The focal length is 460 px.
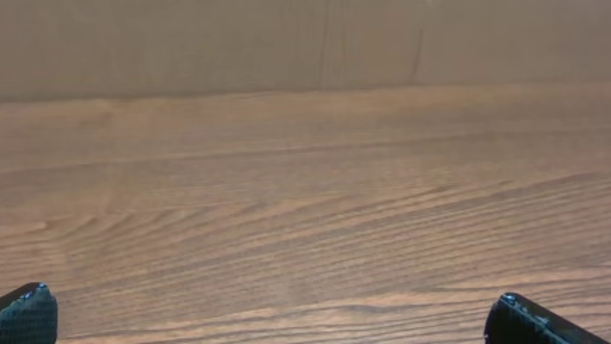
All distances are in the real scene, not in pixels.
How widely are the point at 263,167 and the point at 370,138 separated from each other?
0.142m

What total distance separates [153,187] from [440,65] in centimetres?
46.3

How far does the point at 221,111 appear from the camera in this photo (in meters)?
0.564

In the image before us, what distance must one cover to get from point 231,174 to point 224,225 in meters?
0.078

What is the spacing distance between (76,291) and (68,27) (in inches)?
14.12

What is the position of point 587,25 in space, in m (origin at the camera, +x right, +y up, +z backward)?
(0.429, 0.224, -0.711)

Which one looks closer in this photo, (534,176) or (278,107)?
(534,176)

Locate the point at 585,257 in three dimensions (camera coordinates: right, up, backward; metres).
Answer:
(0.225, -0.069, -0.386)

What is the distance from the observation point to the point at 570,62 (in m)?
0.741

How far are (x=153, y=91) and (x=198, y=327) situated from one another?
38.8 centimetres

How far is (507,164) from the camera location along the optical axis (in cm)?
50.4

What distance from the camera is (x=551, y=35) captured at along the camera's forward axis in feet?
2.311

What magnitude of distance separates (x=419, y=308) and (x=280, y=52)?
397 millimetres

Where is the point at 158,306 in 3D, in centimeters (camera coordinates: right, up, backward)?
(-10.0, -9.1, -30.5)

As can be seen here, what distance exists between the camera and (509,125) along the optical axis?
1.941ft

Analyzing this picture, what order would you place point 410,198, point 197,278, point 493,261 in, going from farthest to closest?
1. point 410,198
2. point 493,261
3. point 197,278

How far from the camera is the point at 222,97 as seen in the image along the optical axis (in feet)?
1.975

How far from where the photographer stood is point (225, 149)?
0.487 m

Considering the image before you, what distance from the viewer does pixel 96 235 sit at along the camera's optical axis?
358 millimetres

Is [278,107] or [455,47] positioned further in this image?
[455,47]

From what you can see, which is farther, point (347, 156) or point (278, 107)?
point (278, 107)

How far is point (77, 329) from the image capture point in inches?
11.20

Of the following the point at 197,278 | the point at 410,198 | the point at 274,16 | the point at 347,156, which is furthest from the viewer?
the point at 274,16
